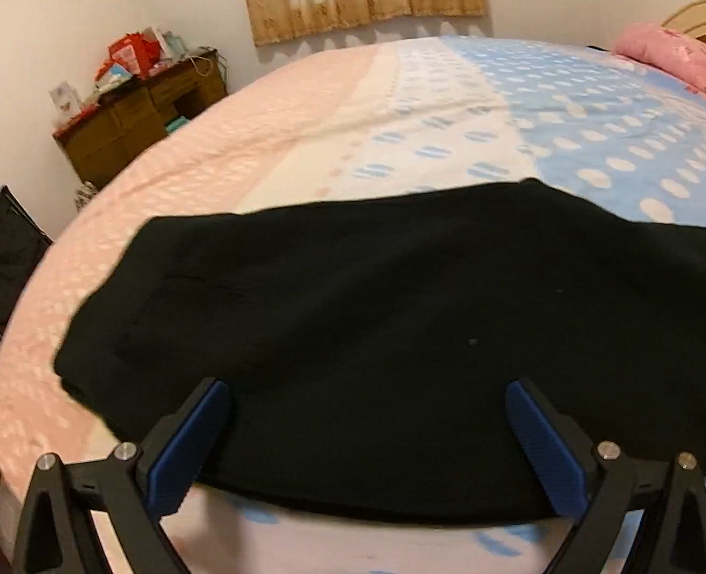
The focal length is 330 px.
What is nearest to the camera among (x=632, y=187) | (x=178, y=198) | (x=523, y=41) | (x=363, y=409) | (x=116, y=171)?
(x=363, y=409)

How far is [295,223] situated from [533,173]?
17.7 cm

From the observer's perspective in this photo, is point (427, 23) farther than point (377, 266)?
Yes

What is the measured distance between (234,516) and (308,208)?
0.154m

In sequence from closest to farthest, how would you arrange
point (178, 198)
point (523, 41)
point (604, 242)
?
point (604, 242) → point (178, 198) → point (523, 41)

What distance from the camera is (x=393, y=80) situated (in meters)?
0.476

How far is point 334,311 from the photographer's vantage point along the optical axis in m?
0.134

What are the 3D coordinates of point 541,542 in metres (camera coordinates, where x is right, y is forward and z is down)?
(0.062, 0.072, 0.086)

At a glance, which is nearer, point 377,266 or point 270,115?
point 377,266

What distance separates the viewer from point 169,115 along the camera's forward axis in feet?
5.264

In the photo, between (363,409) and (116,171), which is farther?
(116,171)

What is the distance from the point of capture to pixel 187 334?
13.0cm

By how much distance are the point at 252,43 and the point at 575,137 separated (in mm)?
2377

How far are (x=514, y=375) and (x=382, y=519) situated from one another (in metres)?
0.068

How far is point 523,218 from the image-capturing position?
0.152 m

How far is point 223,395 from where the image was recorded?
10.5cm

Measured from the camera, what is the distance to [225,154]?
33.1 cm

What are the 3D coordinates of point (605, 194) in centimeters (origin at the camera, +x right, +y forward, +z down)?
(18.3, 18.1, -6.8)

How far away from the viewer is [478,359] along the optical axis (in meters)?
0.113

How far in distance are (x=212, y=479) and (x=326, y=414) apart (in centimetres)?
5.1

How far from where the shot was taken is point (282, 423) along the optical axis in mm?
106

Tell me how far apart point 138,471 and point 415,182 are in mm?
228

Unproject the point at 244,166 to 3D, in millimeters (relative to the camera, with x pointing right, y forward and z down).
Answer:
(-106, 295, -117)
